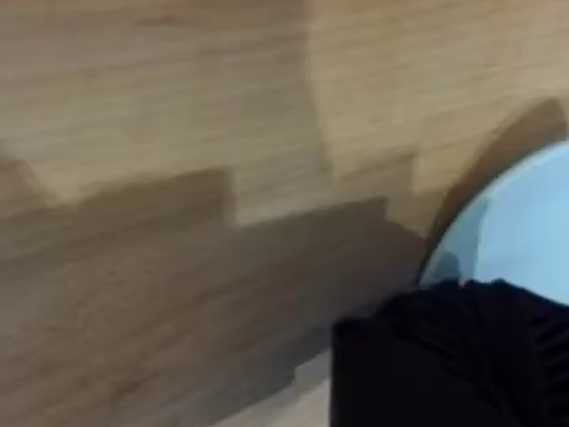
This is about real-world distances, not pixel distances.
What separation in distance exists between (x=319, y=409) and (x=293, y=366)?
0.096ft

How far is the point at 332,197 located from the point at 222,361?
4.9 centimetres

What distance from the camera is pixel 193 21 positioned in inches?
4.26

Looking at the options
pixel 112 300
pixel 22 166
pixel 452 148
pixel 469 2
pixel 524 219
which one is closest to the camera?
pixel 22 166

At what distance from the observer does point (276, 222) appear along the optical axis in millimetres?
144

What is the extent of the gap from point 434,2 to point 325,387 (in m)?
0.12

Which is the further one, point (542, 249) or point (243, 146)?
point (542, 249)

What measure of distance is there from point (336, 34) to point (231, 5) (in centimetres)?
2.7

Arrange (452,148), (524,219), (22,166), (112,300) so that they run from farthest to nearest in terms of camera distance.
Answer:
(524,219) → (452,148) → (112,300) → (22,166)

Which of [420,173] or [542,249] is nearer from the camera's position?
[420,173]

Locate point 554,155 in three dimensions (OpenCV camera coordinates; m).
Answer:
(0.090, -0.019, 0.203)

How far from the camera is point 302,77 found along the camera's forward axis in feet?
0.42

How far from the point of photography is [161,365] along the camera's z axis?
0.14 meters

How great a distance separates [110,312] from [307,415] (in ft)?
0.30

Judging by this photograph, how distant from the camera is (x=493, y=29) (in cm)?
16.6

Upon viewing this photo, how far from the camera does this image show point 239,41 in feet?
0.38

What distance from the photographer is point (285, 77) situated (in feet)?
0.41

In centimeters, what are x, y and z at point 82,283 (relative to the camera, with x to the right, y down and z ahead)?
(-3.8, 1.3, 11.6)

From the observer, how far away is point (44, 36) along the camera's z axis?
0.09 metres

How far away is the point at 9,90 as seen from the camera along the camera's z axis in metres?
0.09

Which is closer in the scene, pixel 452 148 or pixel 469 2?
pixel 469 2

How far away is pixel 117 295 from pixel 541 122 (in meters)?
0.15

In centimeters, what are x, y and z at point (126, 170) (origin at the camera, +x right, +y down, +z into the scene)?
(-2.8, -0.8, 11.2)
